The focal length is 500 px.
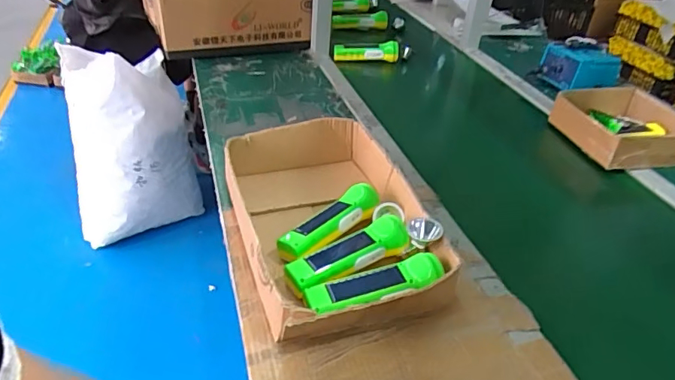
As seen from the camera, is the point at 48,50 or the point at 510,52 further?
the point at 48,50

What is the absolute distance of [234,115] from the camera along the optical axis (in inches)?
38.03

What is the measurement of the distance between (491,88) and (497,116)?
2.98 inches

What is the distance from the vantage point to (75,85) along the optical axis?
1.517 m

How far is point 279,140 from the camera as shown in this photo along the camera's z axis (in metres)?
0.800

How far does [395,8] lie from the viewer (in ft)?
5.657

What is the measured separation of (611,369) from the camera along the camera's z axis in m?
0.861

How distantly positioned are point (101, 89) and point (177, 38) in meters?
0.467

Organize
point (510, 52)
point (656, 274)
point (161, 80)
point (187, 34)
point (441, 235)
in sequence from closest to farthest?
point (441, 235) < point (656, 274) < point (187, 34) < point (510, 52) < point (161, 80)

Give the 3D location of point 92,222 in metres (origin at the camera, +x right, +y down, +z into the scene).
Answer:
(-0.771, 0.103, 1.565)

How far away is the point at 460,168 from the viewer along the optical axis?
1.414 meters

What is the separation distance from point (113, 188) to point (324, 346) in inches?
47.78

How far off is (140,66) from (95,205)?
46.5cm

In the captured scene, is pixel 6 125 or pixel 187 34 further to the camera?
pixel 6 125

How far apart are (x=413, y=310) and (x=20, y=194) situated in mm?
2023

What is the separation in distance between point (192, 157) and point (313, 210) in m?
1.248

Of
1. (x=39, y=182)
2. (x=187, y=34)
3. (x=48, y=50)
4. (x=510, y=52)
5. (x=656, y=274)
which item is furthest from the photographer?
(x=48, y=50)

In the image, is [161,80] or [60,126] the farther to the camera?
[60,126]

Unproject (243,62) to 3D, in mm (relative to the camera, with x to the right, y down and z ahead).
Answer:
(-220, -300, 1172)

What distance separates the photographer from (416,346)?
1.836 ft

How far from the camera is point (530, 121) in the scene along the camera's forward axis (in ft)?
4.017

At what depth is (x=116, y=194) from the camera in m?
1.556

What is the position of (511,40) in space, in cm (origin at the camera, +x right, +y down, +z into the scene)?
(51.6, -44.5, 147.7)
